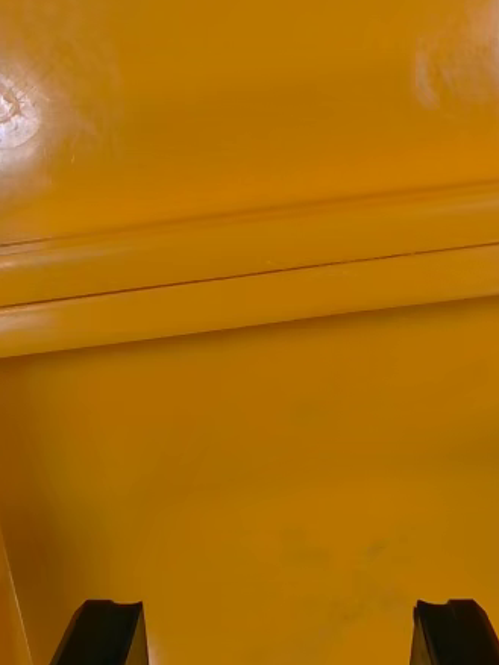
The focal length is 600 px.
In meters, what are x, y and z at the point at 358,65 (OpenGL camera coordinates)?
(0.042, 0.103, -0.227)

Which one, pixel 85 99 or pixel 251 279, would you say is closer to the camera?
pixel 251 279

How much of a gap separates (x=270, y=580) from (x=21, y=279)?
17.0 cm

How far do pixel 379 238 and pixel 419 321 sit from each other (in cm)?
7.7

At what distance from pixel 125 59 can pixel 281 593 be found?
0.762ft

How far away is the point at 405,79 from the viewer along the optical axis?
0.744 ft

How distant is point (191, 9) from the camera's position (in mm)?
226

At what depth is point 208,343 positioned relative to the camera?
0.248m

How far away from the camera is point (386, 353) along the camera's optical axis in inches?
9.65

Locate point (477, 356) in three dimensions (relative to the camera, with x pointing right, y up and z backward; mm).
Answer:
(94, -10, -244)

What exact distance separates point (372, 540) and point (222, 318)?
13.8 cm

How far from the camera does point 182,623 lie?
27.1cm

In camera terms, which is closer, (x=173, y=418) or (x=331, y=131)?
(x=331, y=131)

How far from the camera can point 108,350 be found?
250 millimetres

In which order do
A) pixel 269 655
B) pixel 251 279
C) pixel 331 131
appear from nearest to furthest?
pixel 251 279 → pixel 331 131 → pixel 269 655

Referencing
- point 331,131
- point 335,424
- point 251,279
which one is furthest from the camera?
point 335,424

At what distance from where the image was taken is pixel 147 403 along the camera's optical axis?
0.254 m

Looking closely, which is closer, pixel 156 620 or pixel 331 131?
pixel 331 131

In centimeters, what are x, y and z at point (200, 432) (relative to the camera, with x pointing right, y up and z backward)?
(-2.0, -4.2, -25.5)

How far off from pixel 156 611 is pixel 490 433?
6.57 inches

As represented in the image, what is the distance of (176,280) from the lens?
0.591 feet

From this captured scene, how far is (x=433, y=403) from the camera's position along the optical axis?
0.814 ft

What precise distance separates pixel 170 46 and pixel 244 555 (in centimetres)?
21.2
